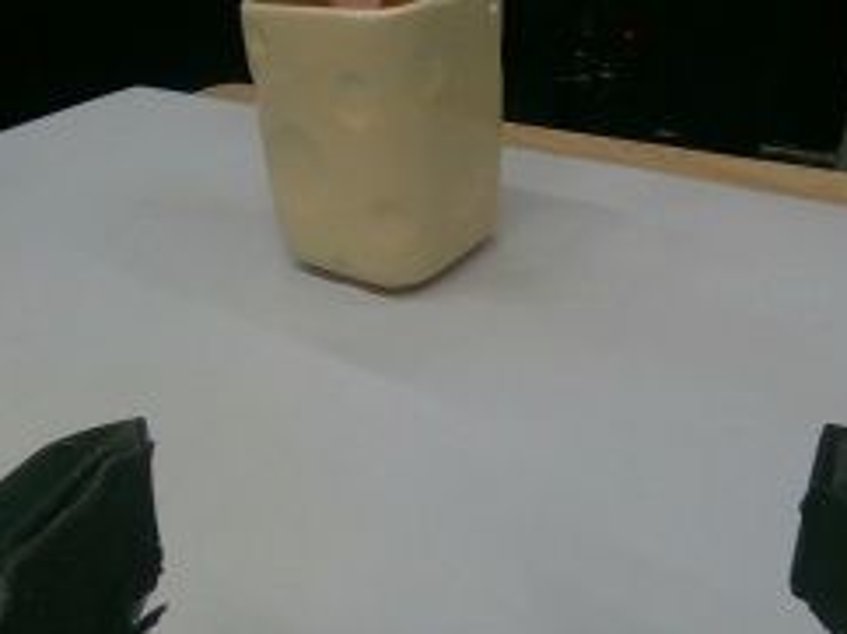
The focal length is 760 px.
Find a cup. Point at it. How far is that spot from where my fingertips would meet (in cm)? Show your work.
Where the fingertips would meet: pixel (458, 464), depth ≈ 11.2 cm
Cup: pixel (376, 78), depth ≈ 26.8 cm
Forward = object depth - fingertip depth = 26.8 - 11.2 = 15.6 cm
Right of the fingertips ≈ -1.6 cm
Down from the fingertips ≈ -12.7 cm
Distance = √(forward² + right² + down²) = √(15.6² + (-1.6)² + (-12.7)²) = 20.2 cm
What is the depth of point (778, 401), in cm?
25.1
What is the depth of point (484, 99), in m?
0.31
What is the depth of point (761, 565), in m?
0.20
